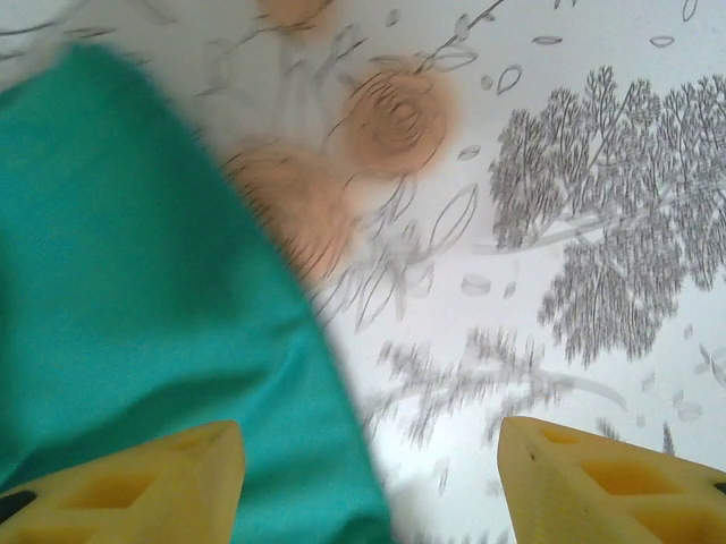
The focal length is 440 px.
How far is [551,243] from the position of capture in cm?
13.1

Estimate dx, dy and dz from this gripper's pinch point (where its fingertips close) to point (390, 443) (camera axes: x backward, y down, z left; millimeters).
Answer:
(-39, 16, -6)

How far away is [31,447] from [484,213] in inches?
5.26

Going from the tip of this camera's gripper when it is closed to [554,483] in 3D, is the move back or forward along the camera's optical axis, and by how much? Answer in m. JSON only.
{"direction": "back", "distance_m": 0.024}

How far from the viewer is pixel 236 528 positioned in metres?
0.127

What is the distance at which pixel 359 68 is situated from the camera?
11.0 cm

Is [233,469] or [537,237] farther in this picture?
[537,237]

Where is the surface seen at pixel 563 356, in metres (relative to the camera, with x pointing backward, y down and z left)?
(-0.140, 0.027, -0.062)

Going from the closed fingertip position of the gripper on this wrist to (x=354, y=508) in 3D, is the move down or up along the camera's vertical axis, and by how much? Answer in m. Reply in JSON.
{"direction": "down", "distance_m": 0.037}

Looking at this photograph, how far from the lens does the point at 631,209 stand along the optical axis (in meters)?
0.135

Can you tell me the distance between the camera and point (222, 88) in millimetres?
104

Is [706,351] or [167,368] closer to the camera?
[167,368]

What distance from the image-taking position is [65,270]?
0.106m

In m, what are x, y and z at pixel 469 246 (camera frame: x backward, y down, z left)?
(-0.125, -0.007, -0.029)

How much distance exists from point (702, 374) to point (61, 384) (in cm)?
20.0

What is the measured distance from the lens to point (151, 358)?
114mm

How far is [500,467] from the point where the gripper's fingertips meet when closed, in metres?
0.028

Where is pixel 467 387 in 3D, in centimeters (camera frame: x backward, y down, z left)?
(-13.4, 3.5, -3.1)

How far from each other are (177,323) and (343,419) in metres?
0.053

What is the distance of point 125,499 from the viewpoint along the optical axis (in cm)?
7.1

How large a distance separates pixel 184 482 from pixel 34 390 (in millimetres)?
69

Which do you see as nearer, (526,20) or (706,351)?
(526,20)

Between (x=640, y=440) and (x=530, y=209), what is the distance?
9.5 centimetres

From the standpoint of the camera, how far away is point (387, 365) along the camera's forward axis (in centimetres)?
12.7

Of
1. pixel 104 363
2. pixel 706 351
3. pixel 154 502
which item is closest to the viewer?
pixel 154 502

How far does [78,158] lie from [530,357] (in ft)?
0.439

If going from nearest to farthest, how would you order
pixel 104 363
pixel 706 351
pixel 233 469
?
1. pixel 233 469
2. pixel 104 363
3. pixel 706 351
